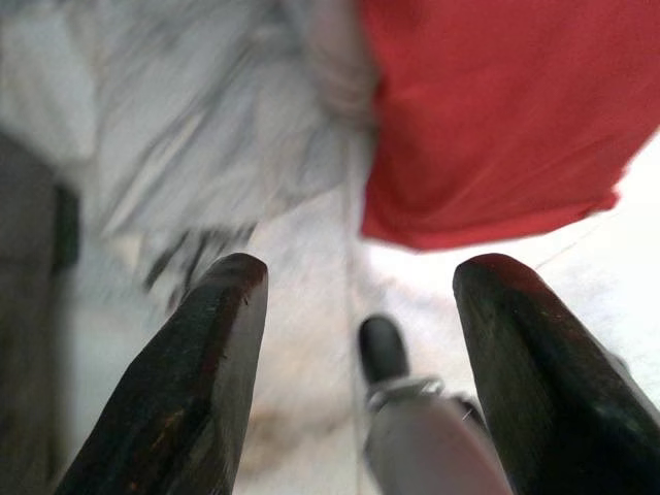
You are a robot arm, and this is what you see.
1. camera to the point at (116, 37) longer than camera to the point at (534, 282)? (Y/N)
Y.
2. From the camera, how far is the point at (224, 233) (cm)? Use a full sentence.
The estimated depth of the point at (224, 233) from the camera is 67.1 cm.
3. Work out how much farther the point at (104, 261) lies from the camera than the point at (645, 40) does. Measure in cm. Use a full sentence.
Along the optical axis, the point at (104, 261) is offset behind the point at (645, 40) by 34.1 cm.
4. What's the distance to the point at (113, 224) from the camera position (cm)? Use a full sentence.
Along the camera's viewing axis, the point at (113, 224) is 69.8 cm out.
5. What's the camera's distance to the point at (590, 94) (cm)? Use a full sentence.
In camera coordinates, the point at (590, 94) has a depth of 38.6 cm.
